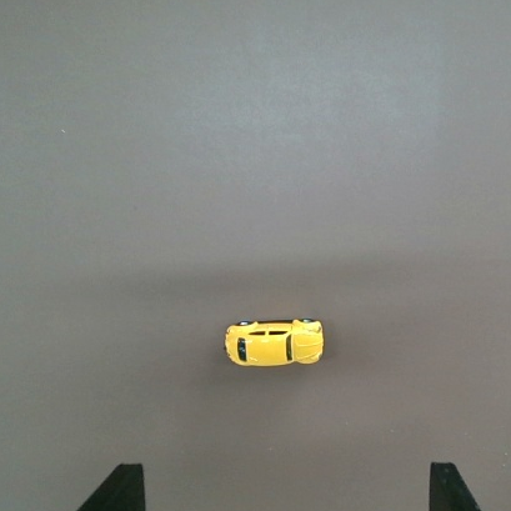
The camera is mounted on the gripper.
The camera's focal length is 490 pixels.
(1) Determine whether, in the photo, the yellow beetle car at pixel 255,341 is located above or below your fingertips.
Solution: In the photo, the yellow beetle car at pixel 255,341 is above the fingertips.
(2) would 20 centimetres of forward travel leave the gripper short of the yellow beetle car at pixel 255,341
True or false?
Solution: True.
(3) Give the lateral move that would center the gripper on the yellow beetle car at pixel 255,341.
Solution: Roughly 5.6 centimetres left for the yellow beetle car at pixel 255,341.
